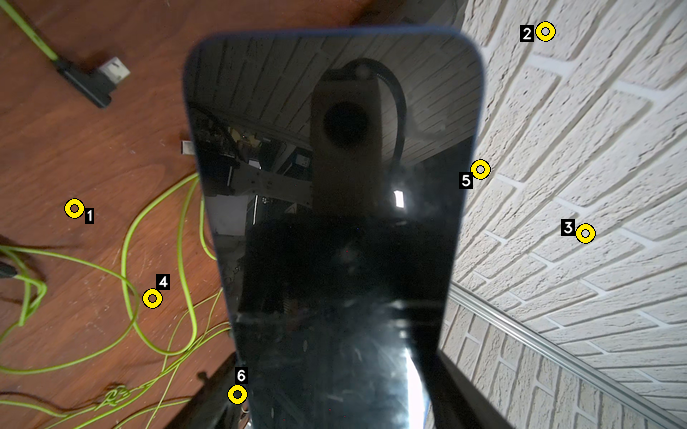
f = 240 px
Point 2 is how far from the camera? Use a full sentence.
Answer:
Point 2 is at a depth of 0.277 m.
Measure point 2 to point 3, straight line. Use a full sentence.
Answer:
The distance separating point 2 and point 3 is roughly 0.314 m.
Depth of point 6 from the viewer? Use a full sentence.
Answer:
The picture puts point 6 at a depth of 0.083 m.
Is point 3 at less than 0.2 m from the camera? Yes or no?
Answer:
No.
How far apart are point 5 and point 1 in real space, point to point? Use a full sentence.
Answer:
The real-world distance between point 5 and point 1 is approximately 0.516 m.
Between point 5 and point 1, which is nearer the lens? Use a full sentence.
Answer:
Depth-wise, of point 1 and point 5, the nearer is point 1.
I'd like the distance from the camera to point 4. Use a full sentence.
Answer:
The camera is separated from point 4 by 0.187 m.
